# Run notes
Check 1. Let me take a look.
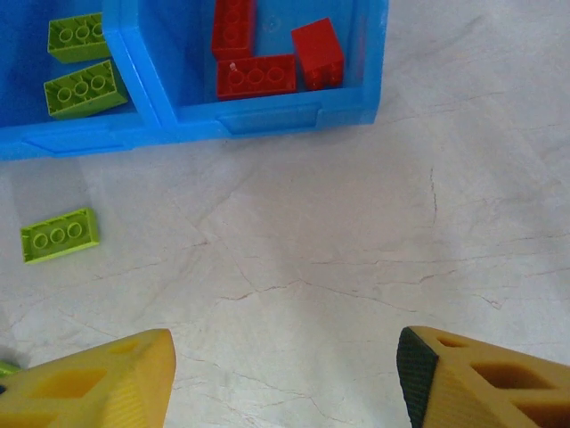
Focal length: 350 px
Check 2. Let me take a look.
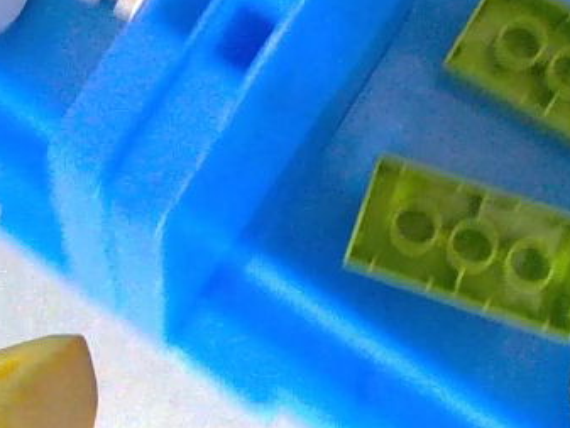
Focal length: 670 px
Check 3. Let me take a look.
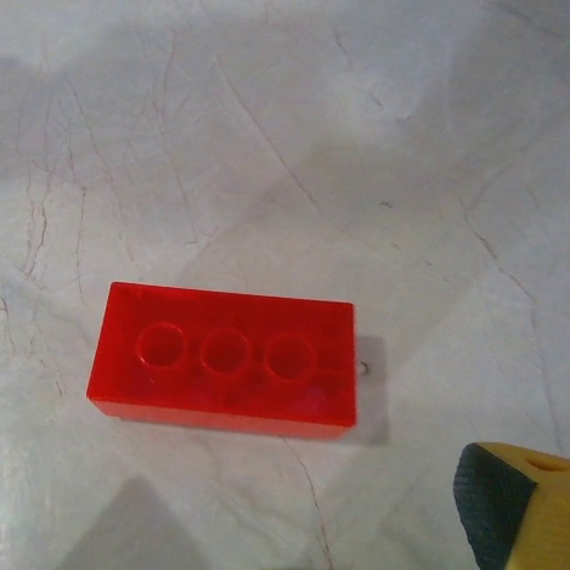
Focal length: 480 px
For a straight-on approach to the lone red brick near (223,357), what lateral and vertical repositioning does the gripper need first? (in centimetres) 0.0 centimetres to the left, then 0.4 centimetres up
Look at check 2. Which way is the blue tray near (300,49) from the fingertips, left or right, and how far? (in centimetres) 0.6 centimetres to the left
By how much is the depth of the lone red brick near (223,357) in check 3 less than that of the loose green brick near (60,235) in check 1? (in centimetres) 17.7 centimetres
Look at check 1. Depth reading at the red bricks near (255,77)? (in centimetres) 28.5 centimetres
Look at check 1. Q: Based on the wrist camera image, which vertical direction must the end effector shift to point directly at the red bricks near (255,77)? up
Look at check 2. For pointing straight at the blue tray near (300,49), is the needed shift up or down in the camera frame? up
